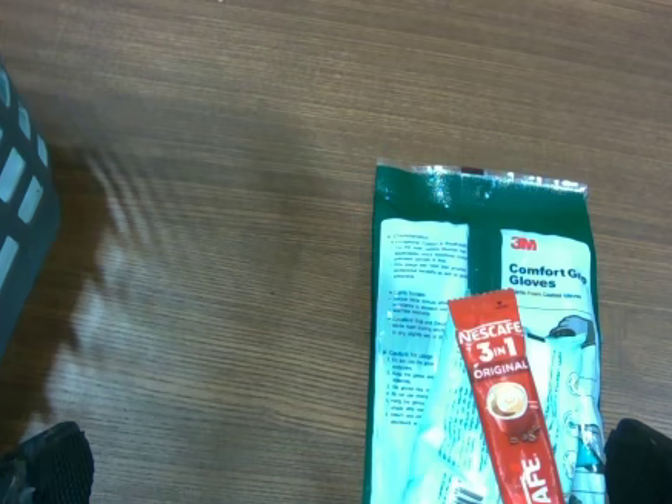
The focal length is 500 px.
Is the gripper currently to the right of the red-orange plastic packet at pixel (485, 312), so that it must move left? nope
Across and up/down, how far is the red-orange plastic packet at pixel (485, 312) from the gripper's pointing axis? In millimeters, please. 64 to the right, 49 down
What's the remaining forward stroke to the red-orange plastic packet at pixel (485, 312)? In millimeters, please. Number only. 135
